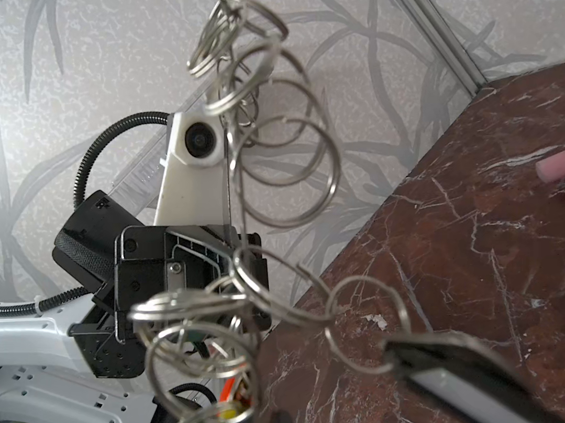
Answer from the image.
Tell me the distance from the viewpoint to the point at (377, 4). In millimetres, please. 738
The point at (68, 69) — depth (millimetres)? 635
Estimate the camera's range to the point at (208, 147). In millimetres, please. 237
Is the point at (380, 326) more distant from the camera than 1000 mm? no
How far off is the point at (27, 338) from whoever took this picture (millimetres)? 326
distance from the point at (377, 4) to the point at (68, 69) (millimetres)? 610
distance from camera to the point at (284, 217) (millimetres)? 760
